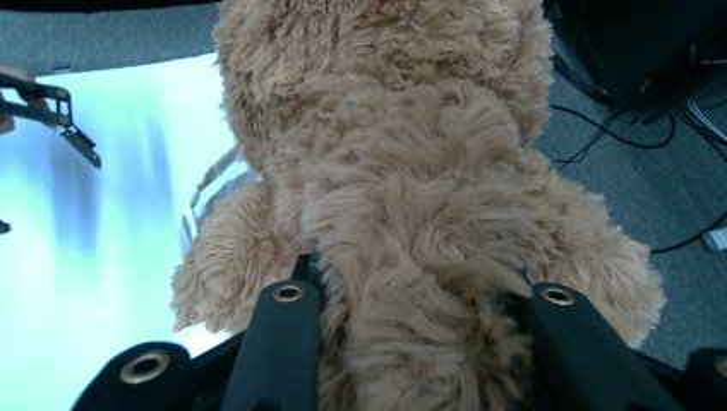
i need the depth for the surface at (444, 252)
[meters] I'd estimate 0.078 m.
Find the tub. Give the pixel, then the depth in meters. The camera can't see the tub from here.
